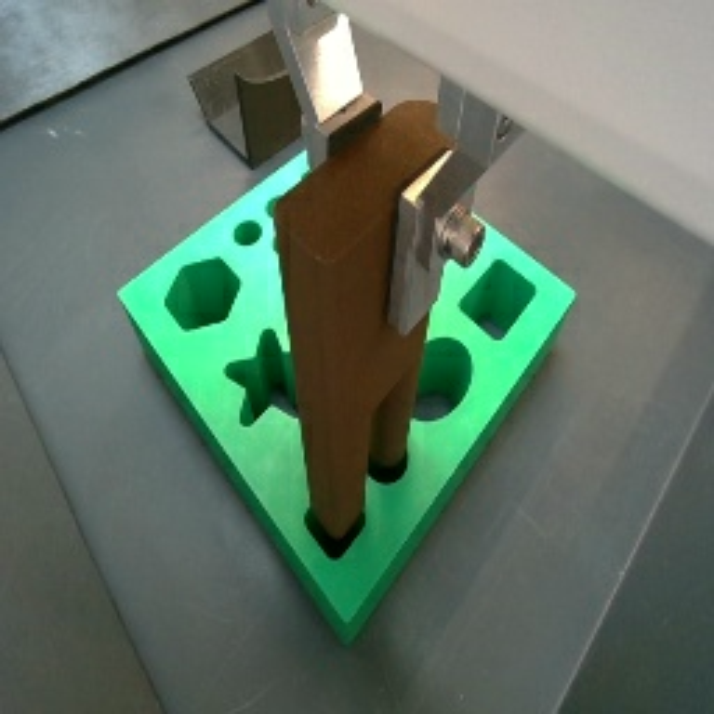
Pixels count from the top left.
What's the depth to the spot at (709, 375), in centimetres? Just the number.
34.0
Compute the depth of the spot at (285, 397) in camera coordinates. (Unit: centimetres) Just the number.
32.7
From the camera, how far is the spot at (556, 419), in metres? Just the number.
0.321
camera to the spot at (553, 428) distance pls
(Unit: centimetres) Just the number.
31.8
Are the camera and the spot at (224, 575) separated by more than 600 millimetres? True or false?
False.
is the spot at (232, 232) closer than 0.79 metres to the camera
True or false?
True.
